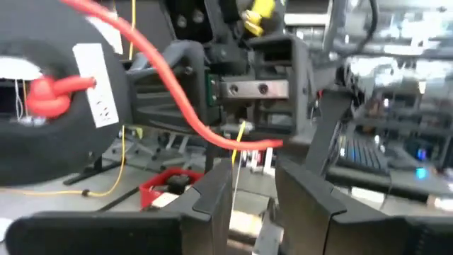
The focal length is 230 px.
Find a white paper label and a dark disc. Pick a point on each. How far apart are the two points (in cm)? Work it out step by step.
White paper label: pixel (88, 52), depth ≈ 8.9 cm
Dark disc: pixel (47, 151), depth ≈ 8.2 cm
Gap in the image plane ≈ 4.0 cm
Depth gap = 8.9 - 8.2 = 0.7 cm
Distance = sqrt(gap in the image plane^2 + depth gap^2) = sqrt(4.0^2 + 0.7^2) = 4.1 cm
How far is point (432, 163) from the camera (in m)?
2.949
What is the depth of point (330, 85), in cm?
40.5
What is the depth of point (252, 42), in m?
0.130
